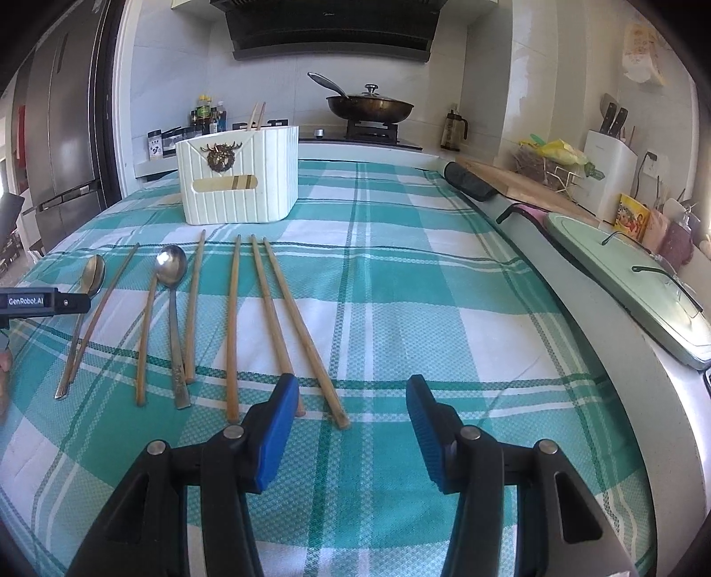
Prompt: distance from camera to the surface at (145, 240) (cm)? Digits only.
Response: 29.9

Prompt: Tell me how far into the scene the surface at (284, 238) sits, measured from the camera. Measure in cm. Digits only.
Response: 30.5

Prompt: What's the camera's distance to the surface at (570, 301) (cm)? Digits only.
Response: 20.3

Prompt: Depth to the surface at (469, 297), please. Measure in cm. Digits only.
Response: 23.5

